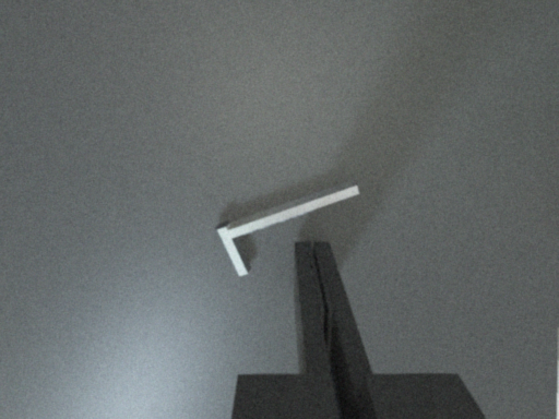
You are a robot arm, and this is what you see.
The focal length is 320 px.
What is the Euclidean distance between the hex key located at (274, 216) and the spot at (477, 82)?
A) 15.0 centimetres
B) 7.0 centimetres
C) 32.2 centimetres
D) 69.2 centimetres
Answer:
B) 7.0 centimetres
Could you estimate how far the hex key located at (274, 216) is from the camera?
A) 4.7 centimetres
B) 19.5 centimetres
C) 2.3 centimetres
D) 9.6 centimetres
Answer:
D) 9.6 centimetres
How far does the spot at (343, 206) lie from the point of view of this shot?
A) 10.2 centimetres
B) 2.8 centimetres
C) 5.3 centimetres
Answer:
A) 10.2 centimetres
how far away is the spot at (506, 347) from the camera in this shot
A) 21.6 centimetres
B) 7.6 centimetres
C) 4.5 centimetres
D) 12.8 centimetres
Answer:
D) 12.8 centimetres
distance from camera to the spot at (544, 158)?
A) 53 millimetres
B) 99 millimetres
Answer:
B) 99 millimetres
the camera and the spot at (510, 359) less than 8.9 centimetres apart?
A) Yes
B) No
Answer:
B) No
